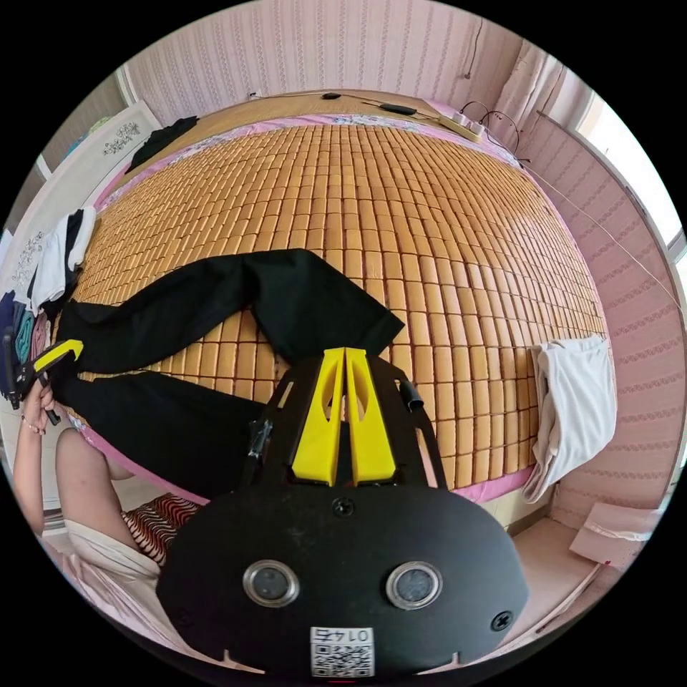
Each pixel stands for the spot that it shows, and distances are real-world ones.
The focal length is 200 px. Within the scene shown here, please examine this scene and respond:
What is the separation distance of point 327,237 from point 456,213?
224mm

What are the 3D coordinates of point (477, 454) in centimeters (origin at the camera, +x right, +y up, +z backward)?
(14.4, -11.3, -17.2)

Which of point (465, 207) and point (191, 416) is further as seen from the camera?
point (465, 207)

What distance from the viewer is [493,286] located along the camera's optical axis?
0.219m

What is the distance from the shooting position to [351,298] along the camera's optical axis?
0.207m

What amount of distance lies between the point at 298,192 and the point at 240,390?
30.4cm

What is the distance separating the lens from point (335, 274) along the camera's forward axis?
212 millimetres

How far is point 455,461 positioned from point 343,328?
18.3 centimetres

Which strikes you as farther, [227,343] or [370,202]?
[370,202]

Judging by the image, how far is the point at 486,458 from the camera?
0.170 metres

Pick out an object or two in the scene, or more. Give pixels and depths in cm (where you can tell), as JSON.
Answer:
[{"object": "folded white garment", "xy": [573, 400]}, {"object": "pants", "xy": [215, 301], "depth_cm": 20.4}]

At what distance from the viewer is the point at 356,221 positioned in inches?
9.40

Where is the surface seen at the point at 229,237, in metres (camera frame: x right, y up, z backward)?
(-0.166, 0.162, -0.233)

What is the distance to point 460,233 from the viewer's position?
241 millimetres

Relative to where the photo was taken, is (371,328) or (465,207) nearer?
(371,328)

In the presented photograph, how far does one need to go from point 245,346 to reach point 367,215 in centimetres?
23.4

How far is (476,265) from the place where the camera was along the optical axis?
0.742 feet

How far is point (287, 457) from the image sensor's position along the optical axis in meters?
0.060
